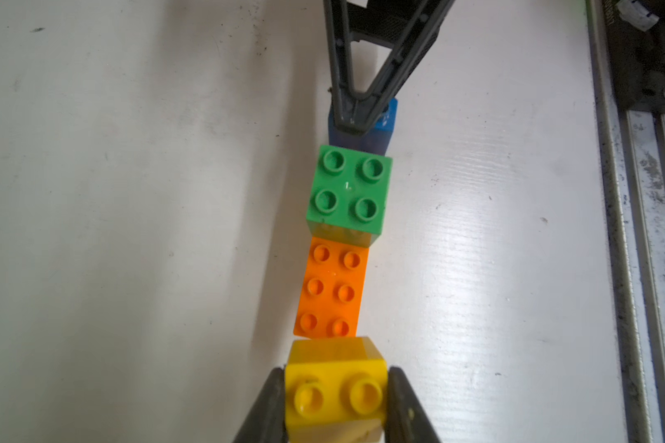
[request] Robot, how far forward along the gripper's pointing direction is the orange plate located at (331, 293) from your fingertips? A rough figure will do.
[reply] Estimated 4 cm.
[request] Looking at this frame, how far are the fingertips from the small yellow brick located at (337, 370)? A rough figure will do.
[reply] My estimate: 1 cm.
[request] Project the fingertip-to-green brick located at (345, 215) vector onto the approach axis: how long is it? A rough figure will do.
[reply] I'd say 4 cm.
[request] Is the pointing axis of your fingers within 1.8 cm of the green brick located at (345, 215)? Yes or no?
[reply] No.
